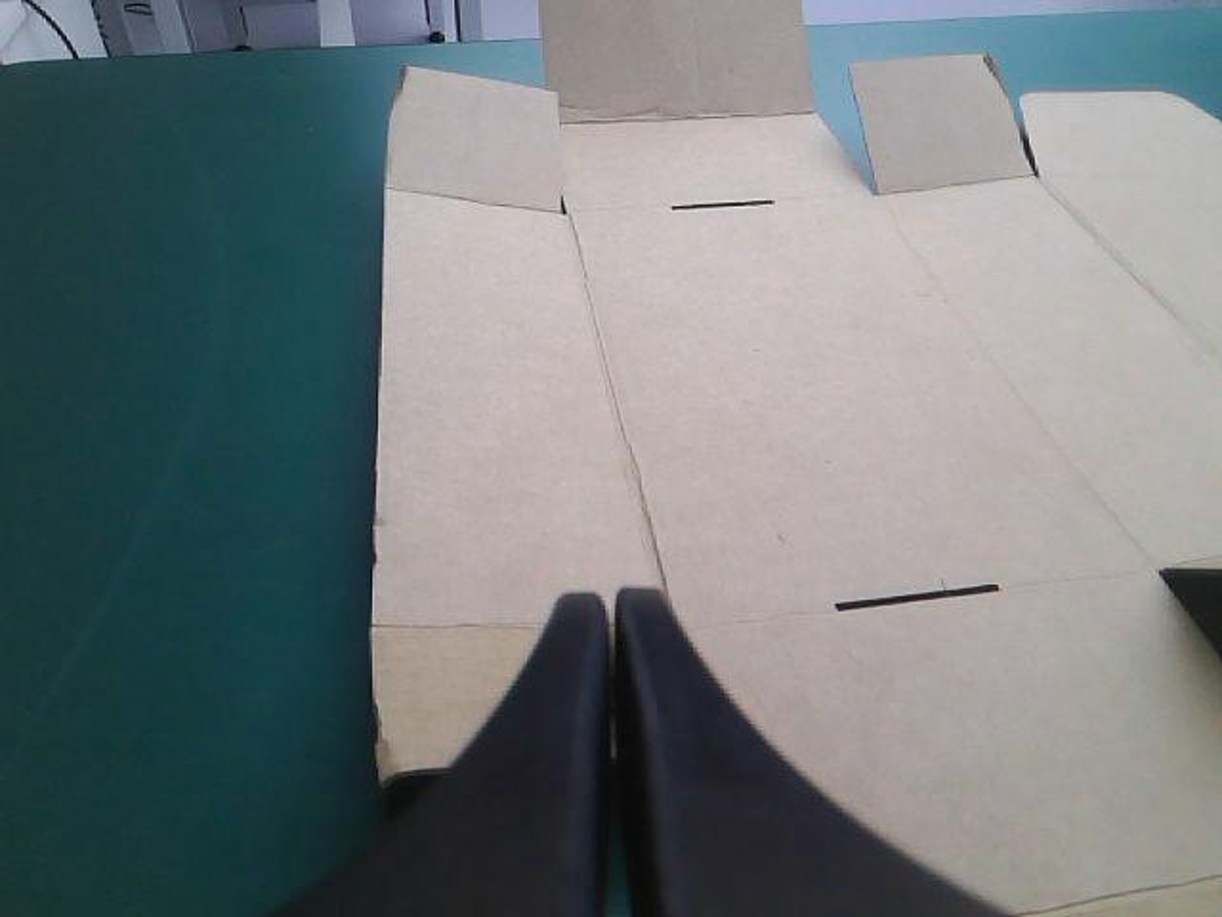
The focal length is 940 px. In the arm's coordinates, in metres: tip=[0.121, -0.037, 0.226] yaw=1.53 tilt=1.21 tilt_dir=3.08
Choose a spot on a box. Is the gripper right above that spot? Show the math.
Box: pixel (764, 383)
Where the gripper would land: below the image
Gap right in the image ≈ 0.076 m
Gap up in the image ≈ 0.231 m
Image right, in the arm's axes = (cos(yaw), sin(yaw)) = (cos(1.53), sin(1.53)) = (0.041, 0.999)
Image up, in the arm's axes = (-sin(yaw), cos(yaw)) = (-0.999, 0.041)
Move = gap right × image right + gap up × image up = 0.076 × (0.041, 0.999) + 0.231 × (-0.999, 0.041) = (-0.228, 0.085) m
New position = tip + move = (0.121, -0.037) + (-0.228, 0.085) = (-0.107, 0.048) m
Distance to move = √((-0.228)² + 0.085²) = 0.243 m
Lined up (within 0.02 m)? 0.243 ≥ 0.02, so no
